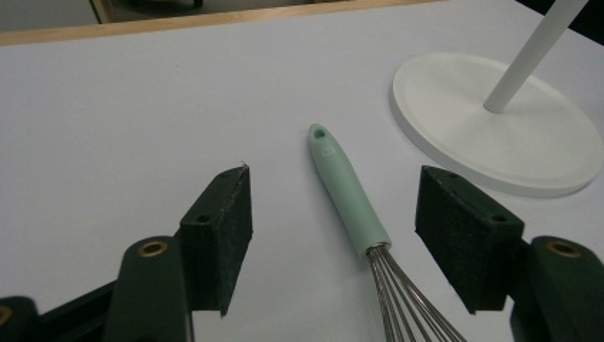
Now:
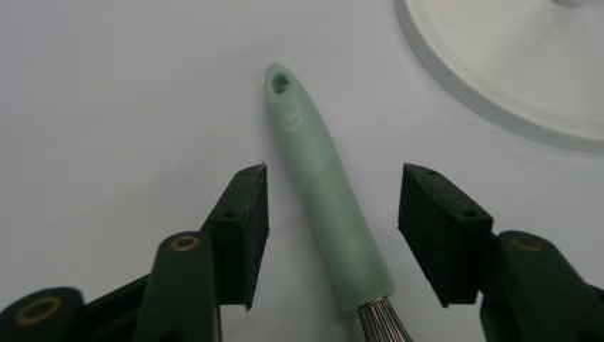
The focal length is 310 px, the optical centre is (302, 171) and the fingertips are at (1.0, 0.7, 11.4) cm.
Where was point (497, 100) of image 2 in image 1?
[457, 159]
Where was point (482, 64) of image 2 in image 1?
[445, 139]
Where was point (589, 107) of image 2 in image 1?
[520, 169]
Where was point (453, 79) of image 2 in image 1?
[428, 145]
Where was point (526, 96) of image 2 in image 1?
[475, 158]
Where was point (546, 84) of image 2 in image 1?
[486, 154]
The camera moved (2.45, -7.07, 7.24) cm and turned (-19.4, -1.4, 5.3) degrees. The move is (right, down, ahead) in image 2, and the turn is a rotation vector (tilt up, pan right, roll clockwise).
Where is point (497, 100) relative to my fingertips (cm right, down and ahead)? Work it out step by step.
Same point in image 1: (457, 159)
Lens distortion: small
Corrected for the turn = (457, 159) rotated by (19.4, 1.4, -5.3) degrees = (473, 31)
Shift in y = 31 - 100 = -69 px
Pixels from centre = 31 - 171 = -140 px
Depth = (focal length * move down - pixels from centre * move ahead) / shift = (310 * (-7.07) - (-140) * 7.24) / (-69) = (-2191.7 - (-1013.6)) / (-69) = -1178.1 / (-69) = 17.1 cm
Right of the camera = (x - centre x) * depth / focal length = (497 - 302) * 17.1 / 310 = 10.8 cm
Down from the camera = (y - centre y) * depth / focal length = (100 - 171) * 17.1 / 310 = -3.9 cm
From the fingertips = (right, down, depth) - fingertips = (10.8, -3.9, 17.1) - (1.0, 0.7, 11.4) = (9.8, -4.6, 5.7) cm
Would closing now pinch that exact spot? no
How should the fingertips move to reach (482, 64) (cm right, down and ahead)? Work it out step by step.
Same point in image 1: (445, 139)
Lens distortion: small
Corrected for the turn = (445, 139) rotated by (19.4, 1.4, -5.3) degrees = (461, 8)
Shift in y = 8 - 64 = -56 px
Pixels from centre = 8 - 171 = -163 px
Depth = (focal length * move down - pixels from centre * move ahead) / shift = (310 * (-7.07) - (-163) * 7.24) / (-56) = (-2191.7 - (-1180.12)) / (-56) = -1011.58 / (-56) = 18.1 cm
Right of the camera = (x - centre x) * depth / focal length = (482 - 302) * 18.1 / 310 = 10.5 cm
Down from the camera = (y - centre y) * depth / focal length = (64 - 171) * 18.1 / 310 = -6.2 cm
From the fingertips = (right, down, depth) - fingertips = (10.5, -6.2, 18.1) - (1.0, 0.7, 11.4) = (9.5, -6.9, 6.7) cm
Would closing now pinch that exact spot? no
